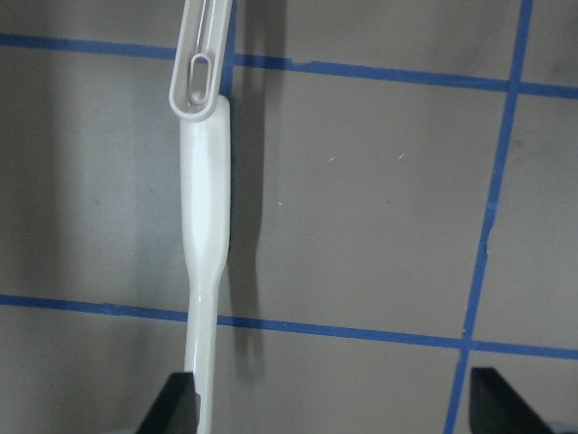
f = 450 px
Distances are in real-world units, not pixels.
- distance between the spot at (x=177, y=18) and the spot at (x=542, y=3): 0.30 m
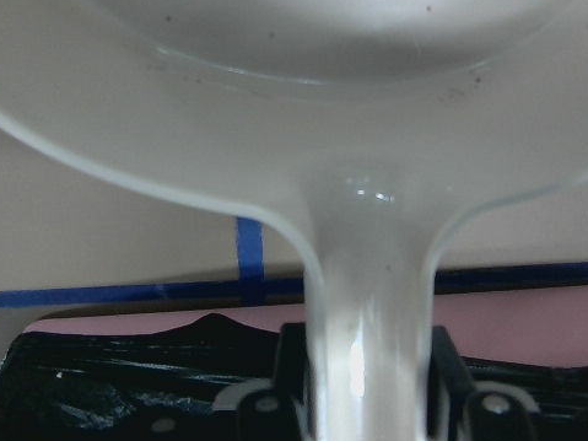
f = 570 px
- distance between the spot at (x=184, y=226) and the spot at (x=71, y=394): 0.08 m
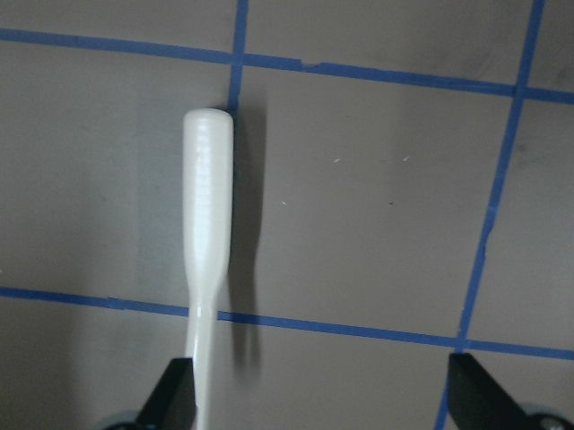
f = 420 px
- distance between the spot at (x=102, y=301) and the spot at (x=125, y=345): 0.05 m
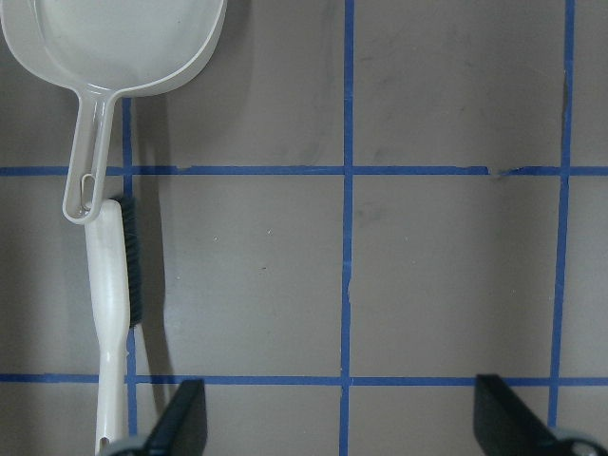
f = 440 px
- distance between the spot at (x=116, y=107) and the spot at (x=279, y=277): 0.26 m
